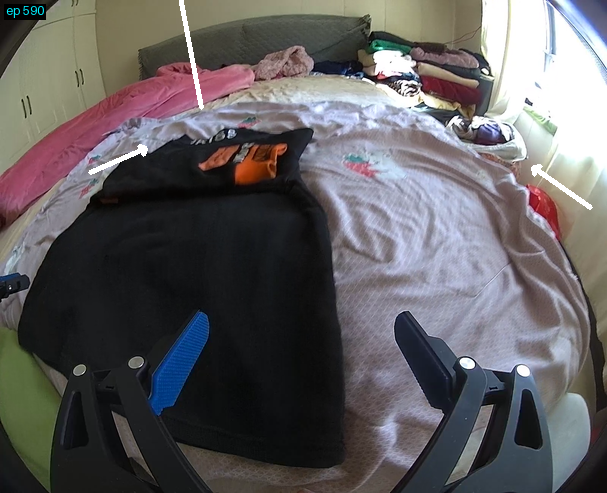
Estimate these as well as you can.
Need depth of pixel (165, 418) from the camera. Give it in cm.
The camera is 10.7 cm from pixel (165, 418).
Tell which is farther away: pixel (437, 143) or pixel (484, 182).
Pixel (437, 143) is further away.
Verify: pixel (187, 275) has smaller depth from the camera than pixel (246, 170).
Yes
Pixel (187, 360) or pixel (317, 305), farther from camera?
Pixel (317, 305) is further.
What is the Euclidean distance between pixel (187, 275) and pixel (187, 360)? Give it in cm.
It's about 11.2 cm.
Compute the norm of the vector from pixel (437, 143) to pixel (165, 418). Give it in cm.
53.1 cm or so.
